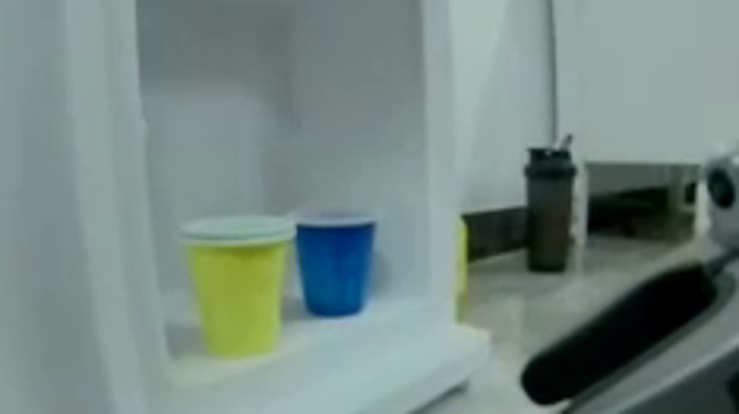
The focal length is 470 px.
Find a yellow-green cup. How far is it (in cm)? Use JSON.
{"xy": [238, 289], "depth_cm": 28.4}
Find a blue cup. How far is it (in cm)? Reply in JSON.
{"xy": [336, 263], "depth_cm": 34.4}
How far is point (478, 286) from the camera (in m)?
0.709
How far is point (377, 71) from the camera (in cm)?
38.1
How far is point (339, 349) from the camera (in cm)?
33.3
